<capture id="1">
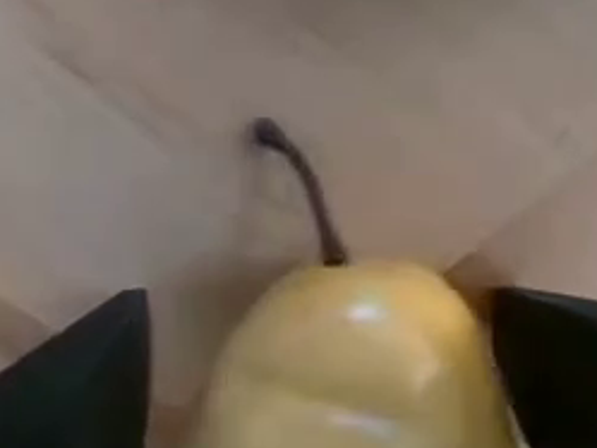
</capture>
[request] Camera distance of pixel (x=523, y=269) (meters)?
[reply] Approx. 0.109 metres.
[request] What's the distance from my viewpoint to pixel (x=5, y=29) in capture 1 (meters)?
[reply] Approx. 0.094 metres.
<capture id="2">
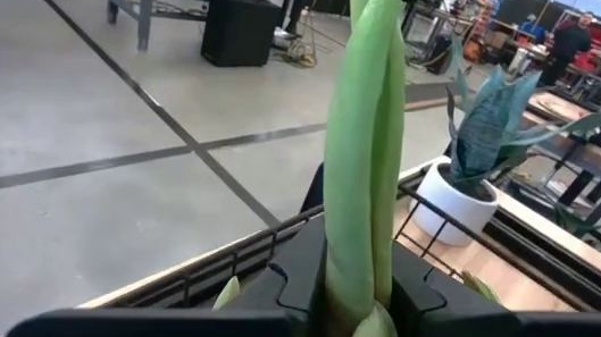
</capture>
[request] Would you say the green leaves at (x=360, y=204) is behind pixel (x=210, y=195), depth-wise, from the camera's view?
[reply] Nope.
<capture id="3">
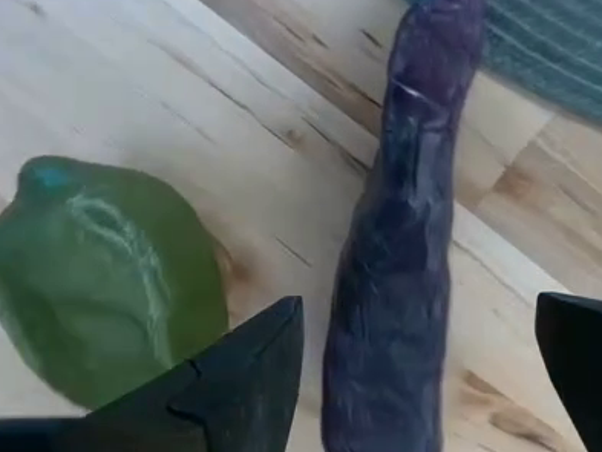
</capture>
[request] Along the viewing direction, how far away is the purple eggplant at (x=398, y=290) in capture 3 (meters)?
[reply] Approx. 0.128 metres.
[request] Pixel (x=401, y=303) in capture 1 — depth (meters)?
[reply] Approx. 0.093 metres.
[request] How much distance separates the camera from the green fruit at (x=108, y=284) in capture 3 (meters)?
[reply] Approx. 0.129 metres.
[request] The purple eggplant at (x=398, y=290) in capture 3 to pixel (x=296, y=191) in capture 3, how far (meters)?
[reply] Approx. 0.050 metres.
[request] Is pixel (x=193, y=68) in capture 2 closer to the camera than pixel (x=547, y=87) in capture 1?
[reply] Nope.
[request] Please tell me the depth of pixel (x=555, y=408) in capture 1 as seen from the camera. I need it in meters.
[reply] Approx. 0.095 metres.
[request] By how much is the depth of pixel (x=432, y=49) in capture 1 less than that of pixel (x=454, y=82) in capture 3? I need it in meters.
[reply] 0.024 metres.
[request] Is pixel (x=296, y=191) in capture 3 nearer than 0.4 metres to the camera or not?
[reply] Yep.
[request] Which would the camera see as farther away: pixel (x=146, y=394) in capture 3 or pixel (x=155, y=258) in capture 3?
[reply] Pixel (x=155, y=258) in capture 3.
